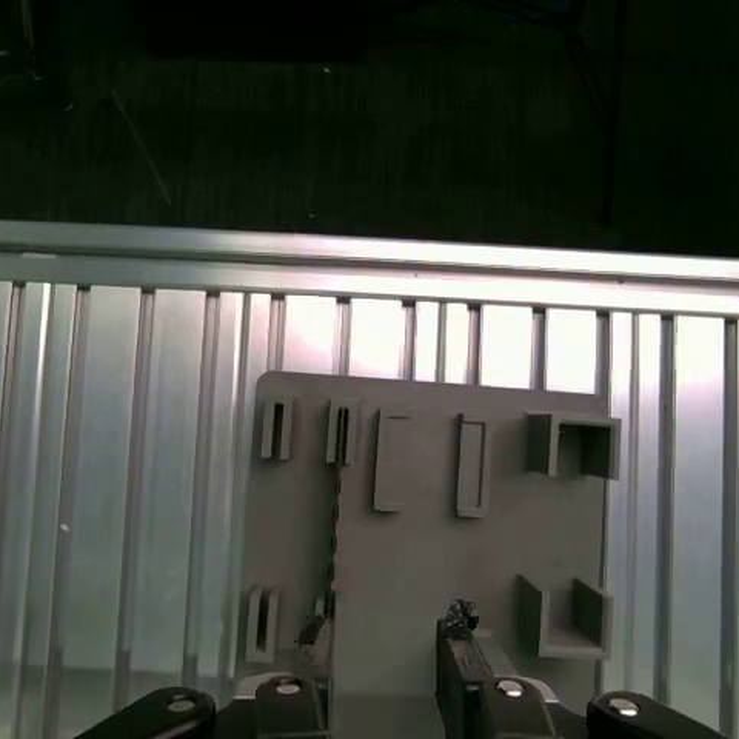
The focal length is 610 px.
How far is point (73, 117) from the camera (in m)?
1.222
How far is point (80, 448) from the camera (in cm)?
36.2
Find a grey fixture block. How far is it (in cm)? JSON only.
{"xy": [564, 624], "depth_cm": 34.6}
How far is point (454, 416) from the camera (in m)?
0.359
